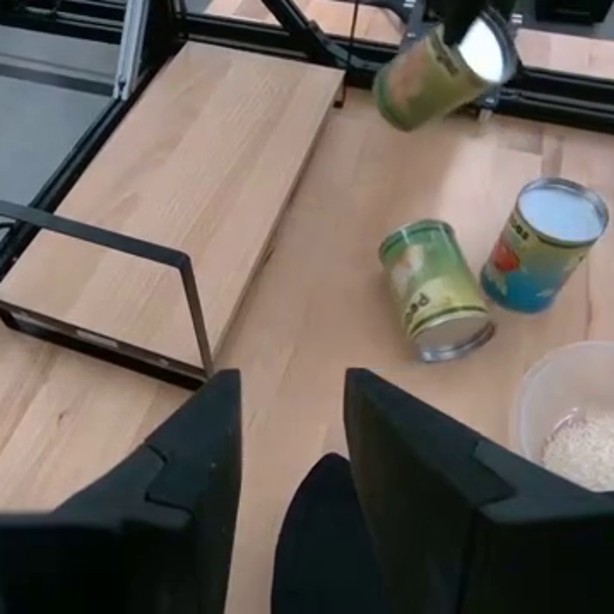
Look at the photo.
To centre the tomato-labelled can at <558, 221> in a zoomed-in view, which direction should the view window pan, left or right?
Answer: Right
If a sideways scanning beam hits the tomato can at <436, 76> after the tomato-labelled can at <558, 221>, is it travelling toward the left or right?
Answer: Left
